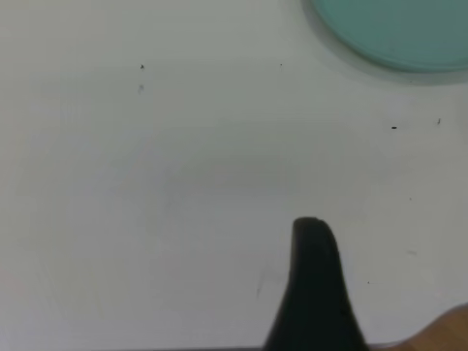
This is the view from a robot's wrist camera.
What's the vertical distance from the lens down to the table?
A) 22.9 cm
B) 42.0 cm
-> B)
